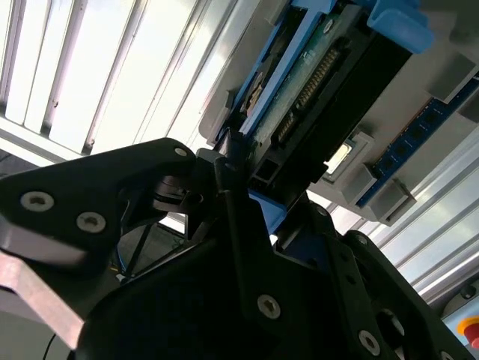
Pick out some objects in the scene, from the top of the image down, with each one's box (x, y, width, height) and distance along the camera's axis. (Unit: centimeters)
blue plastic bracket: [355, 0, 79, 54]; 7.8 cm
blue plastic bracket: [240, 0, 96, 137]; 12.1 cm
blue RAM module: [356, 73, 123, 134]; 23.1 cm
blue plastic bracket: [248, 190, 39, 45]; 11.5 cm

